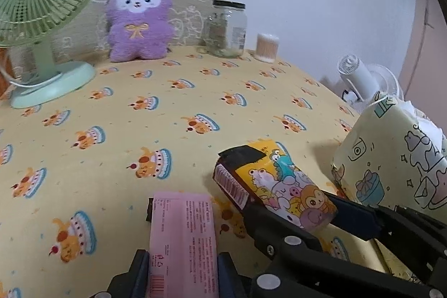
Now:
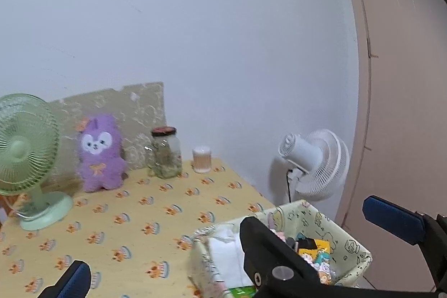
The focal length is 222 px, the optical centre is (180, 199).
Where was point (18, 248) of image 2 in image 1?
[7, 132]
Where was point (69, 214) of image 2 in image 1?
[92, 82]
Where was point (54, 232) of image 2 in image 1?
[69, 102]
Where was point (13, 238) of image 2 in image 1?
[0, 121]
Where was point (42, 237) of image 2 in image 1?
[48, 109]
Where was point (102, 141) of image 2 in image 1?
[147, 0]
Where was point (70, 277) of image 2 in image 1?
on the gripper
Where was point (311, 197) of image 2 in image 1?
hidden
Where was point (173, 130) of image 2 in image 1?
[240, 4]
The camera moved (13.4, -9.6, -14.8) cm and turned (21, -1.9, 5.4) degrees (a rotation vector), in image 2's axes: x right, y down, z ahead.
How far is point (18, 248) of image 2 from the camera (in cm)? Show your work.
In image 1: (7, 132)
Lens distortion: too large to triangulate
Depth by eye: about 40.0 cm
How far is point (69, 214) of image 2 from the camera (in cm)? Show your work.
In image 1: (92, 82)
Lens distortion: too large to triangulate
Depth by eye: about 51.6 cm
